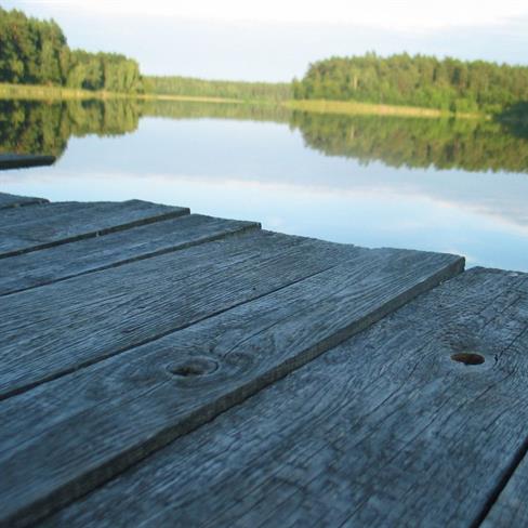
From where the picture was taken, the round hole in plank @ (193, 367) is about 68 centimetres away.
